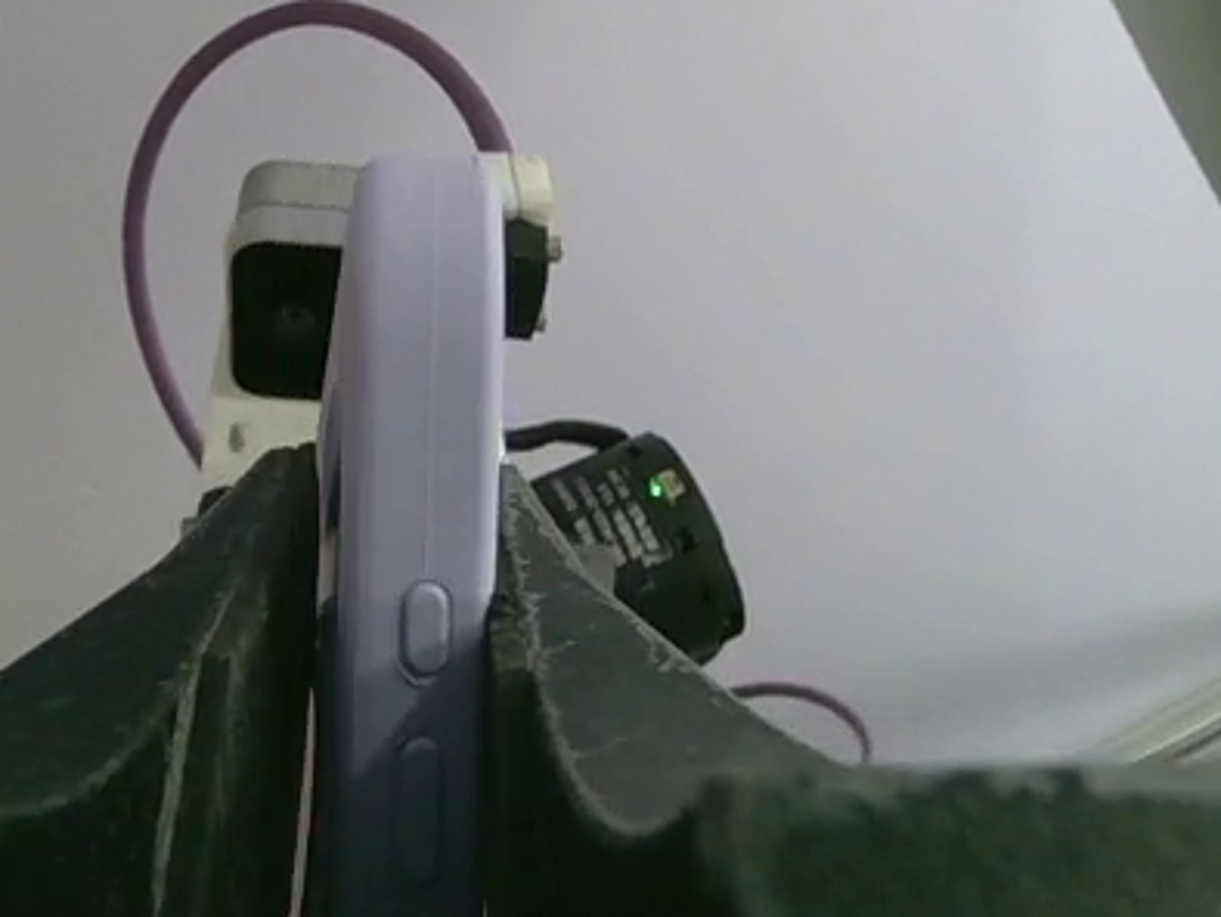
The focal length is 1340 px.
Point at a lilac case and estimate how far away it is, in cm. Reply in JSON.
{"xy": [410, 447], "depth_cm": 10.8}
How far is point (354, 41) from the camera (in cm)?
80.3
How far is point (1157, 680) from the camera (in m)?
0.87
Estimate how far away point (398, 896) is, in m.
0.10
